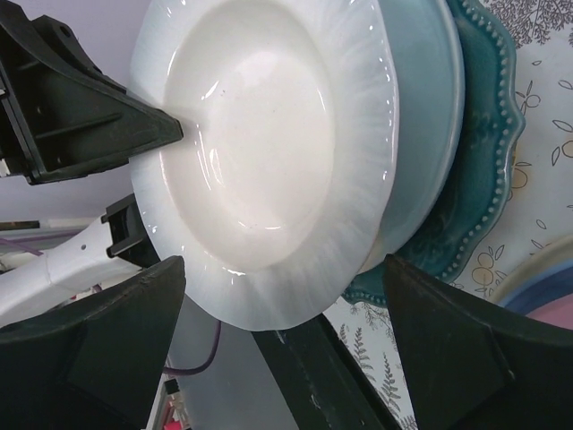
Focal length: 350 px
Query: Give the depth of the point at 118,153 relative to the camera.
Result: It's about 20.7 centimetres away.
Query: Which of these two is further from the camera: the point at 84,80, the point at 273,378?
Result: The farther one is the point at 273,378.
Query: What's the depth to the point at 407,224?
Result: 18.5 centimetres.
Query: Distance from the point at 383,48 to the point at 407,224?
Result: ~10.2 centimetres
